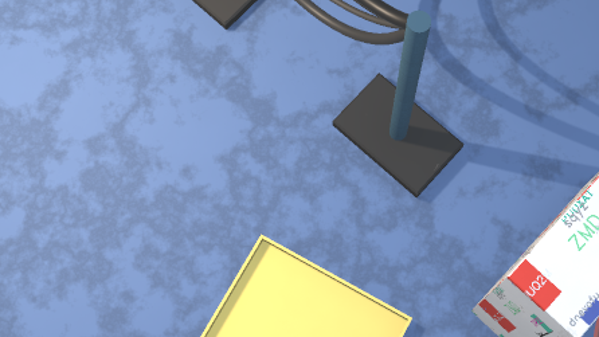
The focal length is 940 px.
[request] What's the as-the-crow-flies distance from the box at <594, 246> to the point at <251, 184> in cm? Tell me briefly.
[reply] About 33.7 centimeters.
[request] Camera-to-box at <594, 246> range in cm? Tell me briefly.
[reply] 64.9 centimeters from the camera.
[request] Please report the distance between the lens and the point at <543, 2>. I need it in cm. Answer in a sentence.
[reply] The camera is 90.9 centimeters from the point at <543, 2>.
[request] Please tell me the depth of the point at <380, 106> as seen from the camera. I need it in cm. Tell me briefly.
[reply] Looks like 87.0 centimeters.
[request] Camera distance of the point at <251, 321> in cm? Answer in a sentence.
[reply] I'd say 83.4 centimeters.
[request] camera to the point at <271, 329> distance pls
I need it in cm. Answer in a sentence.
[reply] I'd say 83.1 centimeters.
